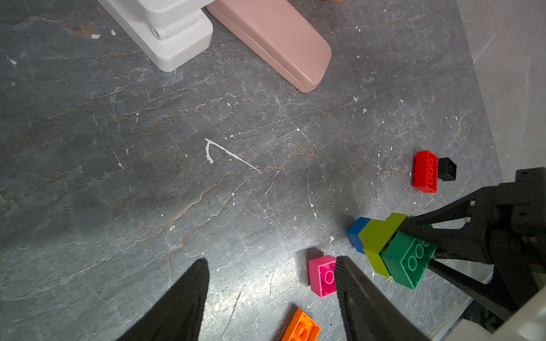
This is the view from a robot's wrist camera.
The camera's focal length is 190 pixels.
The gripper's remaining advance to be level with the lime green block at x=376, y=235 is 9.7 centimetres.
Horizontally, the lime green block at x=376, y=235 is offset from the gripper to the right.
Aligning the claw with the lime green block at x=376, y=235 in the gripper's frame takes 11.8 centimetres to the right and 7.8 centimetres down.
